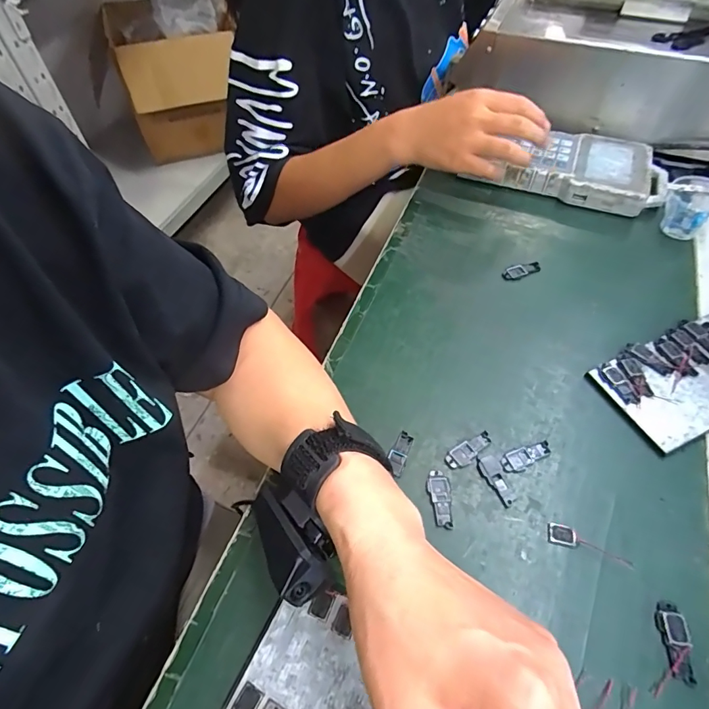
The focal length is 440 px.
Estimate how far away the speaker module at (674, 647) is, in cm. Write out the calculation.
Opposite edges: (663, 600), (690, 686)
Physical size ≈ 5.3 cm
Size in pixels = √((690 - 663)² + (686 - 600)²) = 90 px
Distance = focal length · physical size / size in pixels = 440 · 5.3 / 90 = 25.9 cm
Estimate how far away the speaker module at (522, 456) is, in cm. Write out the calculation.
Opposite edges: (501, 465), (550, 450)
Physical size ≈ 3.8 cm
Size in pixels = √((550 - 501)² + (465 - 450)²) = 51 px
Distance = focal length · physical size / size in pixels = 440 · 3.8 / 51 = 32.8 cm
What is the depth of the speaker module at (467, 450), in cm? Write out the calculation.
Opposite edges: (446, 464), (490, 438)
Physical size ≈ 3.9 cm
Size in pixels = √((490 - 446)² + (464 - 438)²) = 51 px
Distance = focal length · physical size / size in pixels = 440 · 3.9 / 51 = 33.6 cm
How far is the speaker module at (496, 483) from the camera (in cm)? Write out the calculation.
Opposite edges: (482, 456), (509, 506)
Physical size ≈ 4.2 cm
Size in pixels = √((509 - 482)² + (506 - 456)²) = 57 px
Distance = focal length · physical size / size in pixels = 440 · 4.2 / 57 = 32.4 cm
